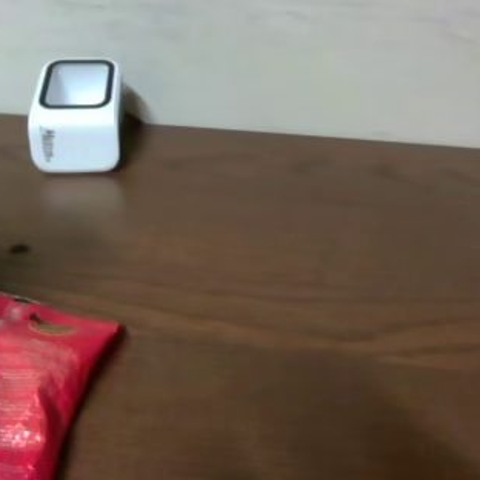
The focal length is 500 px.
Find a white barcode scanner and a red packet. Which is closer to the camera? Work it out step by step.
White barcode scanner: at (74, 116), depth: about 47.9 cm
Red packet: at (43, 343), depth: about 27.1 cm
Comparison: 27.1 < 47.9
Closer to the camera: red packet
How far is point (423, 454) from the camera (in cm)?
25.3
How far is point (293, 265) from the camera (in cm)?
38.7
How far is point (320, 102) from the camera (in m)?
0.584
